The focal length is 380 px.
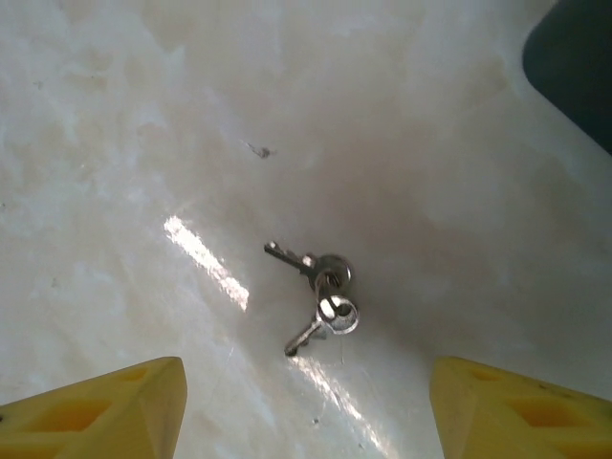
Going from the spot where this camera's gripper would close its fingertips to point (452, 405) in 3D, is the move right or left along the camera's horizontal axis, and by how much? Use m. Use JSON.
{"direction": "right", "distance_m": 0.031}

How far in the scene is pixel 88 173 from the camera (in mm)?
137

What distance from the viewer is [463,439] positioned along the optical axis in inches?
2.99

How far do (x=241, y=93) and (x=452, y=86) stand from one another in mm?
66

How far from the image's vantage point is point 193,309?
13.4 cm

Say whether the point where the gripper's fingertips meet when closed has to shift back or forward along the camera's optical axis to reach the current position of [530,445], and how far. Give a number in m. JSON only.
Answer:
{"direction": "back", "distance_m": 0.037}

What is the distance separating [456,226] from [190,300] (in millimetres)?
93

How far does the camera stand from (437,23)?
110 mm

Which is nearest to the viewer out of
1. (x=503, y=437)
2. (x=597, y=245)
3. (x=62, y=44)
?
(x=503, y=437)

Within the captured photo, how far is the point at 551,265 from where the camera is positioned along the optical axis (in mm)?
111

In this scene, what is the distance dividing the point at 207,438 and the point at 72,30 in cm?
15.6

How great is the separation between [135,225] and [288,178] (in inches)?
2.33

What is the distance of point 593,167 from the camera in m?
0.106

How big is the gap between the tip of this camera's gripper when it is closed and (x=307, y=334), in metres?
0.034

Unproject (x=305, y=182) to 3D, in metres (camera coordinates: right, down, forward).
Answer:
(0.000, -0.017, 0.122)

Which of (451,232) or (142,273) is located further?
(142,273)

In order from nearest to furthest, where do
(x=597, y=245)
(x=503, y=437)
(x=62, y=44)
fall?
(x=503, y=437) < (x=597, y=245) < (x=62, y=44)

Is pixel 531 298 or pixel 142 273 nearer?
pixel 531 298

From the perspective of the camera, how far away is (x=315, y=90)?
119mm

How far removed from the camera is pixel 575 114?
4.05 inches

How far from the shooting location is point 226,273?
130 millimetres

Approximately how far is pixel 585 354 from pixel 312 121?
109 mm

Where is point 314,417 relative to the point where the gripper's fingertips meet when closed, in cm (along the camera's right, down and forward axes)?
(0.2, 2.8, 3.6)

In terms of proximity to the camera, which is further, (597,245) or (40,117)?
(40,117)

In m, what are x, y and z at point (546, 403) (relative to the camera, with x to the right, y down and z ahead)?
(0.045, 0.032, 0.070)

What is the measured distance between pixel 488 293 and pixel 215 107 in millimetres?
106

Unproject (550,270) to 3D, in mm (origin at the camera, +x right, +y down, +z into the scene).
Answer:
(73, 11, 111)
